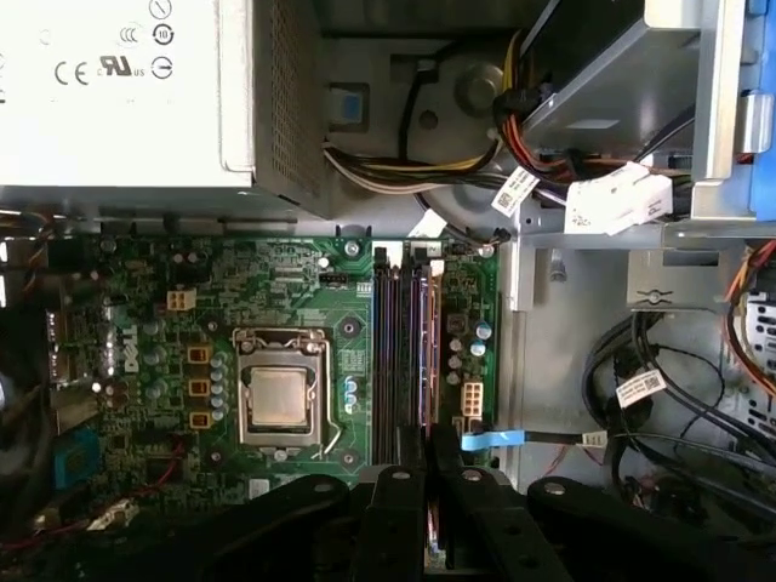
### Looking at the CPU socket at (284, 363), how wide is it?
Around 5 cm, I'd say.

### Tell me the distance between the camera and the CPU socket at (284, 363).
About 26 cm.

